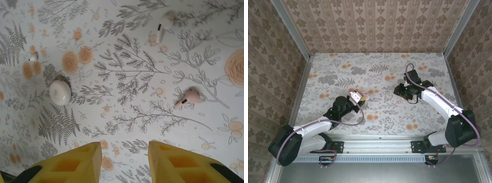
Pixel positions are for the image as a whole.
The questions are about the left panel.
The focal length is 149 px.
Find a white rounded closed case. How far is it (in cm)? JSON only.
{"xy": [60, 92], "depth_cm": 27.3}
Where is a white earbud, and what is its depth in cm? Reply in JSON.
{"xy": [160, 31], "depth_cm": 17.6}
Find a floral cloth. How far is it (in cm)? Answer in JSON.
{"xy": [125, 76], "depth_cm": 22.3}
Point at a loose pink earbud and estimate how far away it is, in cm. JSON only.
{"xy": [187, 97], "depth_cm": 18.1}
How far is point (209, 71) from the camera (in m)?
0.169
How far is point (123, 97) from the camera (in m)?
0.231
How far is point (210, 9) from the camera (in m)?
0.157
